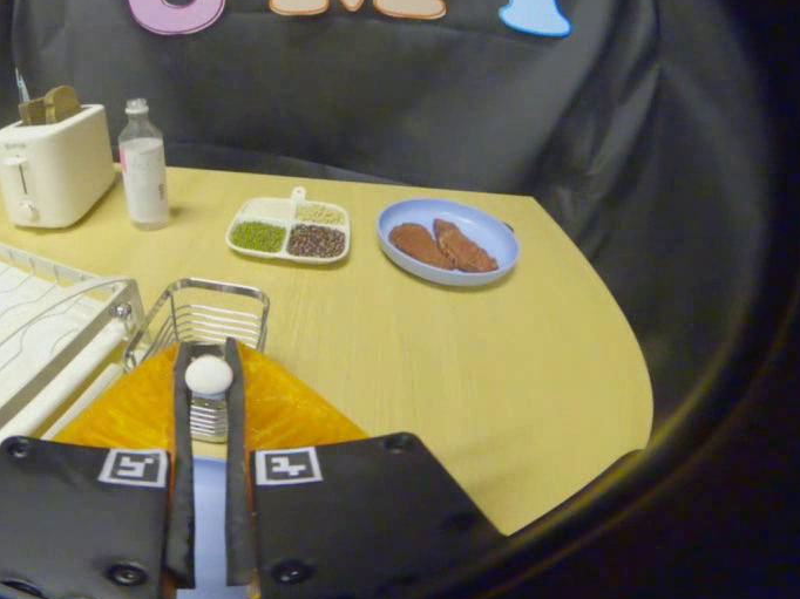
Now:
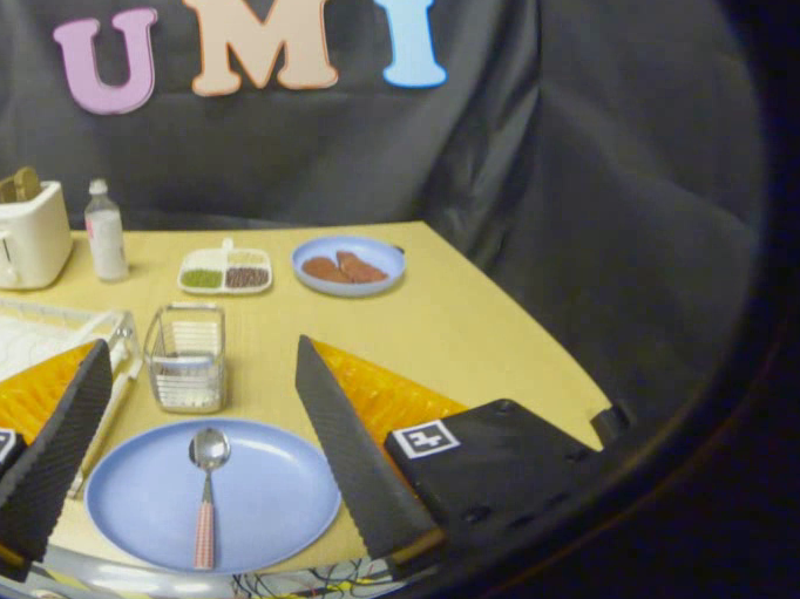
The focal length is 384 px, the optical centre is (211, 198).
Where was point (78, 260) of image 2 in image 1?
[113, 199]
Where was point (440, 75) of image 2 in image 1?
[564, 26]
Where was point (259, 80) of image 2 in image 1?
[351, 2]
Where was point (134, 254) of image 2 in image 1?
[182, 196]
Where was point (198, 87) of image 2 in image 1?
[277, 5]
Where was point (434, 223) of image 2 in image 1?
[545, 201]
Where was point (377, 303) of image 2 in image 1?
[478, 297]
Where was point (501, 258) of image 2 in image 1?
[599, 260]
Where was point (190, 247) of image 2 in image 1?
[252, 194]
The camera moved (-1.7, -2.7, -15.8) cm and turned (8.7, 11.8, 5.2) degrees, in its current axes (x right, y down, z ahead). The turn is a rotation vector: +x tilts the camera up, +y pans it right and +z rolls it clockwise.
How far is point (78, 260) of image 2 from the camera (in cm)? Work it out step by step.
In image 1: (113, 199)
Lens distortion: too large to triangulate
Depth by eye ≈ 74.5 cm
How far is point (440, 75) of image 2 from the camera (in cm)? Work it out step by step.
In image 1: (564, 26)
Lens distortion: too large to triangulate
Depth by eye ≈ 80.0 cm
